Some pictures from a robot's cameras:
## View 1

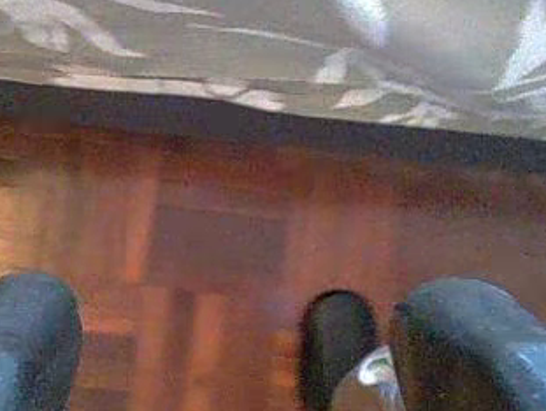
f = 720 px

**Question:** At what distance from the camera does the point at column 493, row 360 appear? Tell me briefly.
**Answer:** Roughly 0.078 metres from the viewpoint.

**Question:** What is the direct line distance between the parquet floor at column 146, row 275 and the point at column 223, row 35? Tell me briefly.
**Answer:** ~0.334 metres

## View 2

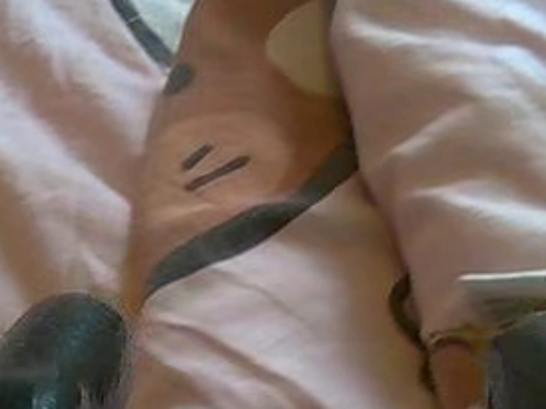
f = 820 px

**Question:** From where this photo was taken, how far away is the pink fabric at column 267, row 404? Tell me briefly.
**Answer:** 0.173 metres, roughly.

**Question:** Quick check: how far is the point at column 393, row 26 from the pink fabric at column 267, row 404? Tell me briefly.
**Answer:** Looks like 0.111 metres.

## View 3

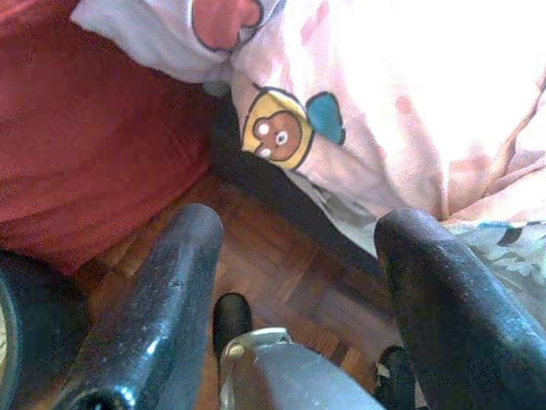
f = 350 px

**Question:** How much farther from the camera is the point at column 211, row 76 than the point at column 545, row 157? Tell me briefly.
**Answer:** Around 0.098 metres, I think.

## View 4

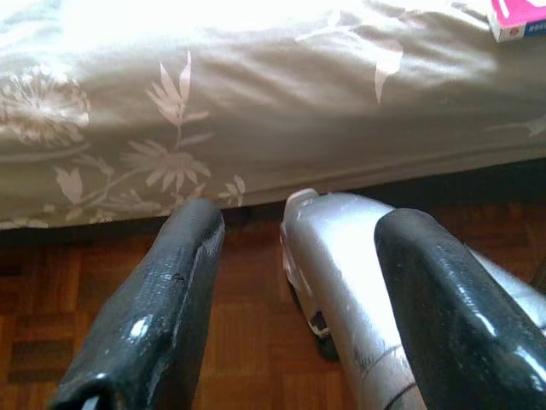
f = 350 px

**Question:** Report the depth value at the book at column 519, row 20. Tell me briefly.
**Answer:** It's roughly 0.275 metres from the lens.

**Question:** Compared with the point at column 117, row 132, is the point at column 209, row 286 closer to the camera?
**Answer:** yep

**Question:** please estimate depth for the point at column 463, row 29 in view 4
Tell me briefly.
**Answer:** Its depth is about 0.293 metres.

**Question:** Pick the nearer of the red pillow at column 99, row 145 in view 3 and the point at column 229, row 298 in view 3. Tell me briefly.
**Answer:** Closer: the red pillow at column 99, row 145 in view 3

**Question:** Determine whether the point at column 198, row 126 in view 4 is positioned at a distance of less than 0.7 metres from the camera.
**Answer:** yep

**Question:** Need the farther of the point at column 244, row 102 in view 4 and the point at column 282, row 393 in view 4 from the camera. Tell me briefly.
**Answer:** The point at column 282, row 393 in view 4 is deeper.

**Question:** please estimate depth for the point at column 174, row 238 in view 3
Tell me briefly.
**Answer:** Roughly 0.078 metres from the viewpoint.

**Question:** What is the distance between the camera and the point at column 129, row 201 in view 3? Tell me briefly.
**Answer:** It's about 0.519 metres away.

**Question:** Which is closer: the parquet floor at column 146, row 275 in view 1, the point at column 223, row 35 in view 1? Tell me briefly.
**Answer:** The point at column 223, row 35 in view 1 is in front.

